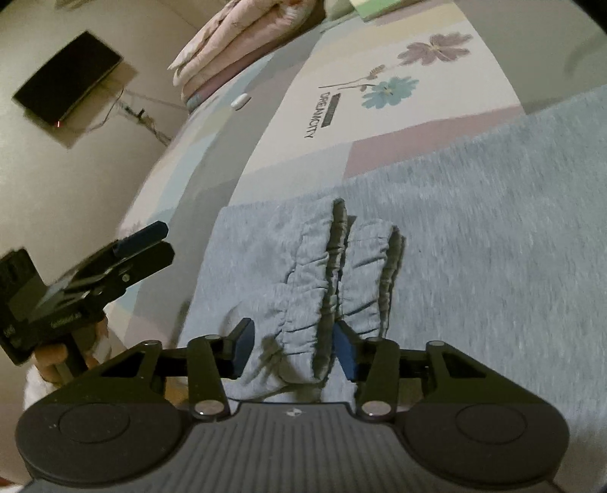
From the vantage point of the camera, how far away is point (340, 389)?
13.7 cm

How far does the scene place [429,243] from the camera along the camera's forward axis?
155mm

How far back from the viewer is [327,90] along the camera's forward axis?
0.36 meters

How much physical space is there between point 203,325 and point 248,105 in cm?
50.9

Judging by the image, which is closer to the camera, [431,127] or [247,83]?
[431,127]

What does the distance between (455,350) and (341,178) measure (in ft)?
0.65

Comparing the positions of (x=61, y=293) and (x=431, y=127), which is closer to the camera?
(x=61, y=293)

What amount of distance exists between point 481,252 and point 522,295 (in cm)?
3.4

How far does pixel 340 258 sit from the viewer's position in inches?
6.85

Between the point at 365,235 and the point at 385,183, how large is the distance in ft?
0.17

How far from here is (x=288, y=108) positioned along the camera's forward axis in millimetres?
404

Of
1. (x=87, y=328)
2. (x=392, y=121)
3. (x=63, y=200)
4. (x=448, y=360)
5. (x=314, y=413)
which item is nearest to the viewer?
(x=314, y=413)

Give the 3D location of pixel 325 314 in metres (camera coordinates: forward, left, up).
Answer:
(0.159, -0.017, -0.030)

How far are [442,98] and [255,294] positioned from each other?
0.25 metres

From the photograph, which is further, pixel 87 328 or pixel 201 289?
pixel 201 289

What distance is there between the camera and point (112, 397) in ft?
0.17

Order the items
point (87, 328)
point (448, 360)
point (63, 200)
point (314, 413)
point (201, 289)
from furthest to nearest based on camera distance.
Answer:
point (63, 200), point (201, 289), point (87, 328), point (448, 360), point (314, 413)

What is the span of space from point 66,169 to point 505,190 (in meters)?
1.86

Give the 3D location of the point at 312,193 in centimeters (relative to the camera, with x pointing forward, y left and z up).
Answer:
(24.4, -1.5, 6.0)

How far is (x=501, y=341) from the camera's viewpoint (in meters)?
0.11

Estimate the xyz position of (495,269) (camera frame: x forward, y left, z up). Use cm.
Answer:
(12.2, -10.5, -0.4)

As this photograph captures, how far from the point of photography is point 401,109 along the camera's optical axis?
0.784 feet

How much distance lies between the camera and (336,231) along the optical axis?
0.599 feet
